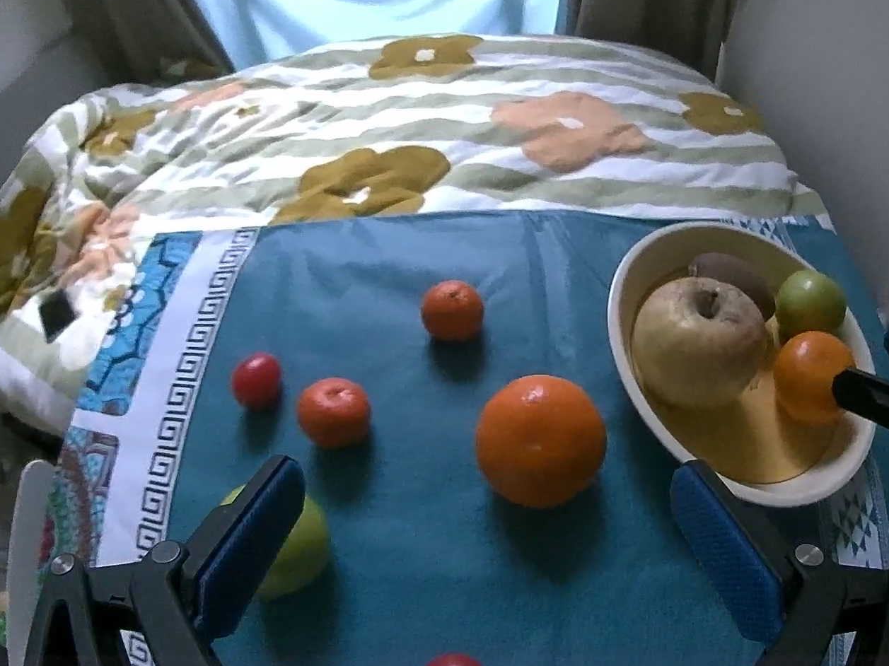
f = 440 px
**In a horizontally flipped copy of this photo, which side of the green apple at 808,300 would the tomato at 254,383 be on: right or left?**
right

**Suppose the tomato at 254,383 and the green apple switched positions. On which side of the green apple would the tomato at 254,383 then be, left or right?**
right

**If you stood opposite the camera facing the lens, which side is the white bowl at 663,255 on, right or left?**
left

**If the orange at 541,431 were set centered on the tomato at 254,383, would some of the tomato at 254,383 still show around it when seen from above?**
no

